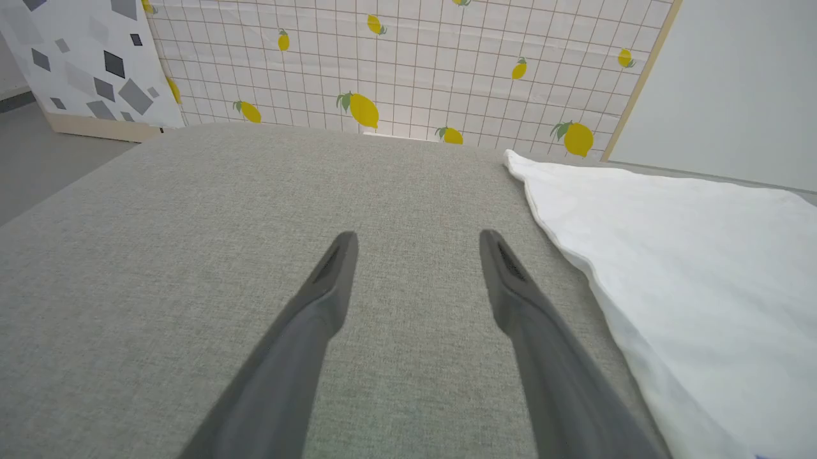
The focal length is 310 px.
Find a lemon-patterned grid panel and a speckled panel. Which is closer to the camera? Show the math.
Lemon-patterned grid panel: at (408, 64), depth ≈ 78.6 cm
Speckled panel: at (83, 64), depth ≈ 87.6 cm
Compare the depths: 78.6 < 87.6
Closer to the camera: lemon-patterned grid panel
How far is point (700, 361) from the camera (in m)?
0.166
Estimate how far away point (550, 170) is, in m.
0.329
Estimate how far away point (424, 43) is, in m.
0.751
